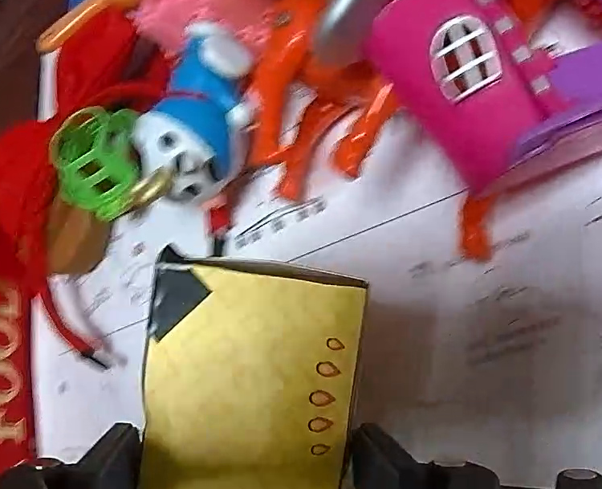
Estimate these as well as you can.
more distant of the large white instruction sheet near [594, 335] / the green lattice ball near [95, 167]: the green lattice ball
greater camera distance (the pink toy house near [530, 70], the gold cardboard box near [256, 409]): the pink toy house
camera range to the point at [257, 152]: 8.3 in
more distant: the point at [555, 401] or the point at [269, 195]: the point at [269, 195]
